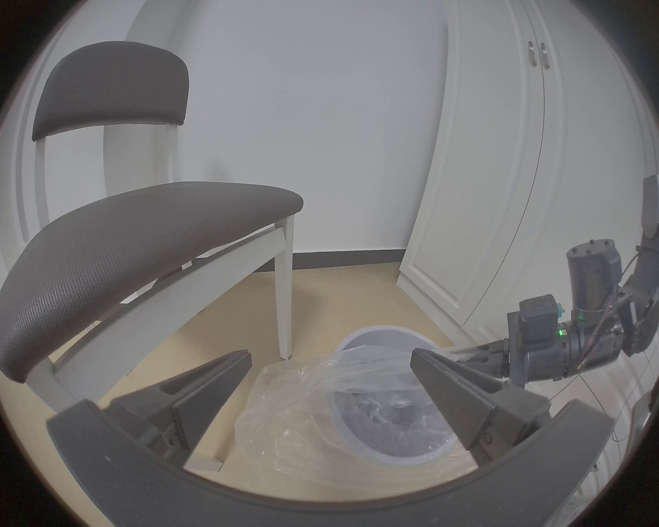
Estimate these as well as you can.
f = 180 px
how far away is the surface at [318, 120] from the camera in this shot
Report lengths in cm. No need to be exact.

57 cm.

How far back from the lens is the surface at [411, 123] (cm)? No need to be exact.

67 cm.

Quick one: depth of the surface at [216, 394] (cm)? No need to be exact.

6 cm.

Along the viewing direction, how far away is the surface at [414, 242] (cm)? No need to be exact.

74 cm.

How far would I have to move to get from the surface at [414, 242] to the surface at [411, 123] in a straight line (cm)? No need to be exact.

59 cm.

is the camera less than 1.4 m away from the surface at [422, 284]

Yes.

